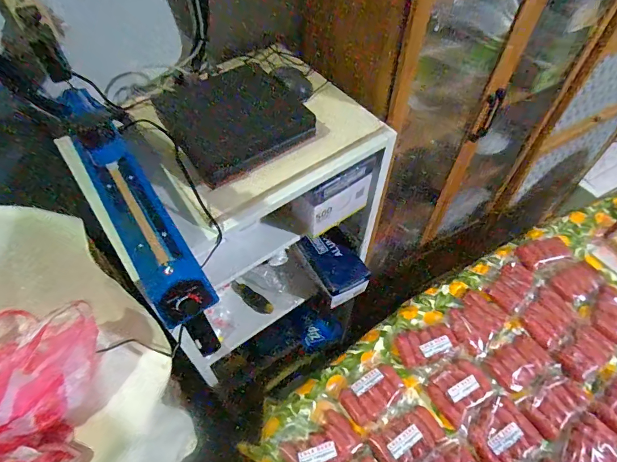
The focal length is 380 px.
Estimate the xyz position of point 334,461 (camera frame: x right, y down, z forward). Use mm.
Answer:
(47, 422, 703)

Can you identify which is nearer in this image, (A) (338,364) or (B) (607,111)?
(A) (338,364)

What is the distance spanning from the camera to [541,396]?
0.768m

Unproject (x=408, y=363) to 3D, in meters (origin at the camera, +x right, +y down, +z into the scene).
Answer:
(0.211, 0.282, 0.816)

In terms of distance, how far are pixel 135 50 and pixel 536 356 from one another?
1029 mm

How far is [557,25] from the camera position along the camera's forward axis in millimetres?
816

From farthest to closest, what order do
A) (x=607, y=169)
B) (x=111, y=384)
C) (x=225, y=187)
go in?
(x=607, y=169) > (x=111, y=384) > (x=225, y=187)

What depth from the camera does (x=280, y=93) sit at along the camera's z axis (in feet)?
2.232

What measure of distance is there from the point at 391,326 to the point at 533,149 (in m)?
0.702

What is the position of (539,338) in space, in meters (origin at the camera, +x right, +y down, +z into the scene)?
(0.513, 0.239, 0.856)

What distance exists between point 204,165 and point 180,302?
22.7cm

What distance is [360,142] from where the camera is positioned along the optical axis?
2.170 ft

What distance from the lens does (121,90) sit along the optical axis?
0.742 metres

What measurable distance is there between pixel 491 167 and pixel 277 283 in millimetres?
699

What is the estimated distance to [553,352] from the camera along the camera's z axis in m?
0.837

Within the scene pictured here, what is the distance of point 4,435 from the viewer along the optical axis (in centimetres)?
62.3

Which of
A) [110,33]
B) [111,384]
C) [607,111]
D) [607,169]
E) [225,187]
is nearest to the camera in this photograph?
[225,187]

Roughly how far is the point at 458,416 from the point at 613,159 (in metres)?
1.693

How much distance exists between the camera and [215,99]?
653 millimetres

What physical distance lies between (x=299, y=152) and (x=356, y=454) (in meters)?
0.561

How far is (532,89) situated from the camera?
917 millimetres

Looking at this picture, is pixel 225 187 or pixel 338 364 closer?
pixel 225 187

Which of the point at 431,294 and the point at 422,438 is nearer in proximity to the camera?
the point at 422,438
